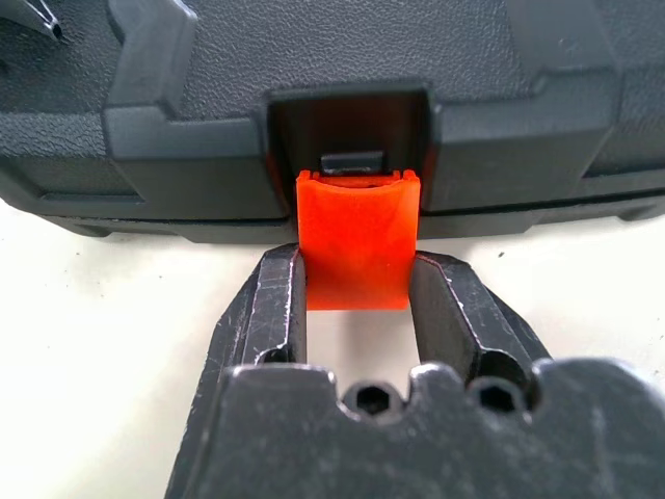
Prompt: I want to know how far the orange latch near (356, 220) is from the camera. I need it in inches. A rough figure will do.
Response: 4

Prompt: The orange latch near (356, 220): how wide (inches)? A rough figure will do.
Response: 1

